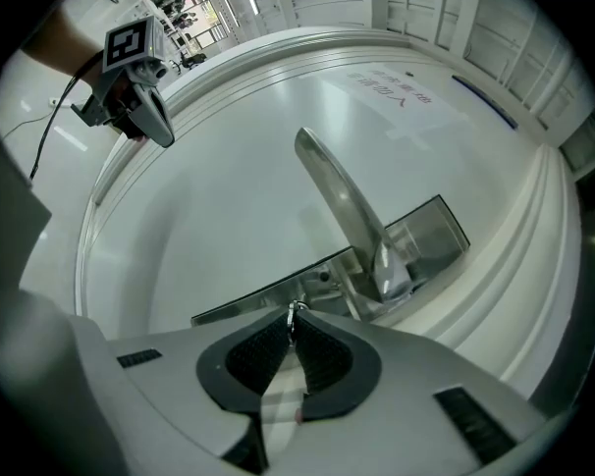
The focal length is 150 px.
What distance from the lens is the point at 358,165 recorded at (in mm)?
166

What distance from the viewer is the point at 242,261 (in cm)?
16.3

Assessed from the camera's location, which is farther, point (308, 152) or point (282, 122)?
point (282, 122)

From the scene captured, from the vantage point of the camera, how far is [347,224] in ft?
0.279

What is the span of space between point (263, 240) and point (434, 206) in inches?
7.88

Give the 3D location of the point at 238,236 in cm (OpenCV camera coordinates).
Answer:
(-7.2, -0.2, 17.2)

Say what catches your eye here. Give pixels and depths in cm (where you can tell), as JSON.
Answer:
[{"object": "silver lever handle", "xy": [343, 207], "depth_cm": 8.4}, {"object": "metal lock plate", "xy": [270, 294], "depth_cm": 14.2}, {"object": "small metal key", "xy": [293, 309]}]

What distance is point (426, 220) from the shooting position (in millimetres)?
129

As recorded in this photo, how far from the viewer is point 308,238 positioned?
155 millimetres

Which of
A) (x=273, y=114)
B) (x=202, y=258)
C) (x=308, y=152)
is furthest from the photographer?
(x=273, y=114)

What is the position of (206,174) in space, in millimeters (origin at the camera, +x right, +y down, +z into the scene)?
(-153, -107, 216)

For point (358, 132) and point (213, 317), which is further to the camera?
point (358, 132)

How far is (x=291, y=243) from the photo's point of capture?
0.515ft

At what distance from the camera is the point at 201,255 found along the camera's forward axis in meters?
0.176

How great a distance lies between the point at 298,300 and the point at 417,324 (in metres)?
0.109

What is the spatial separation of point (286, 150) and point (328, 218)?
0.396 ft

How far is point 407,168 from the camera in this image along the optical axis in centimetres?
15.2

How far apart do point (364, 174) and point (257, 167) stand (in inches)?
5.66
